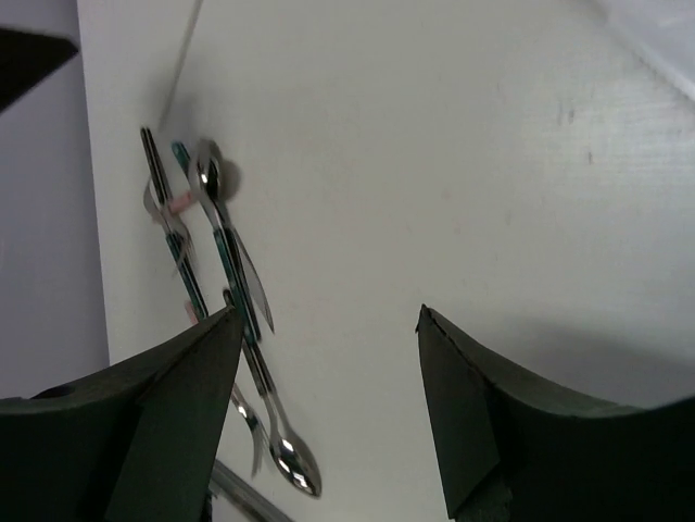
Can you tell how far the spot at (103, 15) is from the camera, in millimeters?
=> It's roughly 616mm from the lens.
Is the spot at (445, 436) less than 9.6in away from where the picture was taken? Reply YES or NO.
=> YES
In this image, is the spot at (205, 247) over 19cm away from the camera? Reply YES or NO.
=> YES
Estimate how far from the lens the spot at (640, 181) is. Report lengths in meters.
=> Maybe 0.183m.
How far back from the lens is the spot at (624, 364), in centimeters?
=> Maybe 19.3cm.
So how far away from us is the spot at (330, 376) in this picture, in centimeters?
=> It's roughly 34.0cm from the lens.
